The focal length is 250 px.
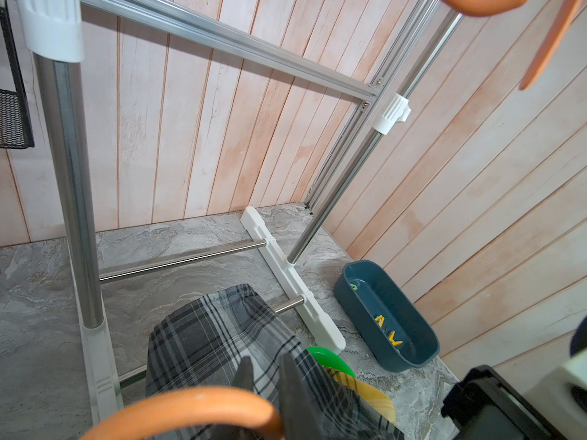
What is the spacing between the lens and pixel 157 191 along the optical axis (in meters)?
0.492

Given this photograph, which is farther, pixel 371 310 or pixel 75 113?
pixel 371 310

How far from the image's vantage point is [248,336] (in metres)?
0.256

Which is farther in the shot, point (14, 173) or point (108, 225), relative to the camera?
point (108, 225)

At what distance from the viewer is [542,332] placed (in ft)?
1.908

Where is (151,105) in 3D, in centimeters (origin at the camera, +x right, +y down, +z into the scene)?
(-23.9, -17.9, 39.2)

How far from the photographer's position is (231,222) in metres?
0.635

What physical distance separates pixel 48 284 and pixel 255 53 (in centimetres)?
48.4

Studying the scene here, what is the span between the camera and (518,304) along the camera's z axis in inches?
23.63

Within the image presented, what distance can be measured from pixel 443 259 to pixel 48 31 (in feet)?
2.568

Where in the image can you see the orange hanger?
(186,400)

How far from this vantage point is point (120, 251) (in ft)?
1.438

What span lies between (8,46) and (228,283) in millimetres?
419

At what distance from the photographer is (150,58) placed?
1.164 ft

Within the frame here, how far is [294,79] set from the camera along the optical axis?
0.543 metres

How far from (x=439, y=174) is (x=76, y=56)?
71.6 cm

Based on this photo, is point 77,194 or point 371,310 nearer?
point 77,194

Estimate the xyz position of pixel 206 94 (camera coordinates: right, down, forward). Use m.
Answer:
(-0.162, -0.215, 0.440)
